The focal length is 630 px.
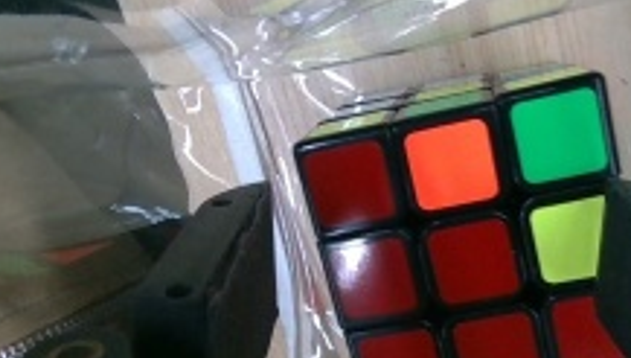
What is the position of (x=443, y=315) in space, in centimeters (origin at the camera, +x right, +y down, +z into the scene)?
(2.4, 2.6, 11.7)

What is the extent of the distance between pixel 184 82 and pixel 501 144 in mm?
107

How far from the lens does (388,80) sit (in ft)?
0.540

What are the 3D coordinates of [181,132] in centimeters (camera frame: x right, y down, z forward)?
(-3.7, -1.3, 18.5)

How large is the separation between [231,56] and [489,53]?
0.069 metres

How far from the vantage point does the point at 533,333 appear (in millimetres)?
114

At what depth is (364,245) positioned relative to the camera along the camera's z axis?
0.375 ft

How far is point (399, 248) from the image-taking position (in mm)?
113

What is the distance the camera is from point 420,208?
10.8cm

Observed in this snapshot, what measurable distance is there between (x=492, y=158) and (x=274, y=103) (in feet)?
0.283

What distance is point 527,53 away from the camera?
0.153 m

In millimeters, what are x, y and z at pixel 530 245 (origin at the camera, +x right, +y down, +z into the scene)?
(37, 12, 106)

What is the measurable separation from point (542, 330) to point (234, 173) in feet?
0.327

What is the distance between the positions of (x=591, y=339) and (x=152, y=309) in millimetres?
83

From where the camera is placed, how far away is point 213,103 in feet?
0.589

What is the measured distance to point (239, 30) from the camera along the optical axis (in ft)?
0.565

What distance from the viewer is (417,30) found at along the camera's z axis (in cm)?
15.9

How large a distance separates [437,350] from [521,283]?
0.071ft
